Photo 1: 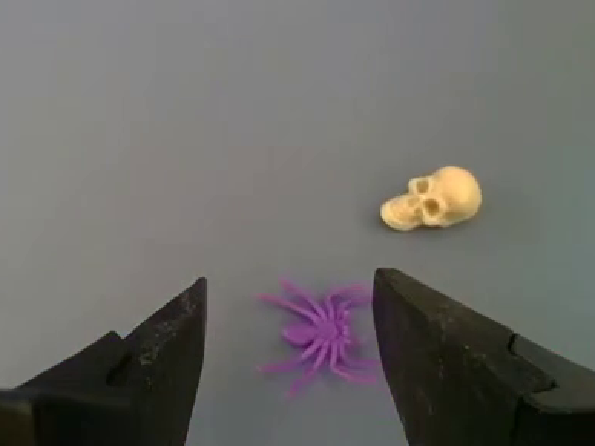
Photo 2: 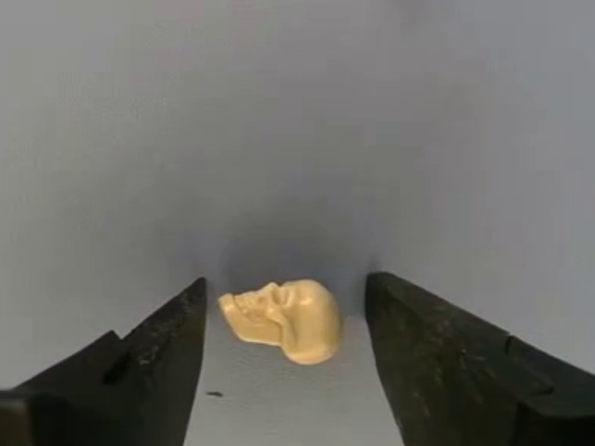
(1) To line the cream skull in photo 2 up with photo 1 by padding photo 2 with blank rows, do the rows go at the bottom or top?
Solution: bottom
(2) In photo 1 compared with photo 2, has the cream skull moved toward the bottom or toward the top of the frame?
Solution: toward the top
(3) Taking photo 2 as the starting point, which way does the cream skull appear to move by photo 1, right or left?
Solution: right
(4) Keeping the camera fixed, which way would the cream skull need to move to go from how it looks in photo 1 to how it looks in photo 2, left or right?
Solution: left
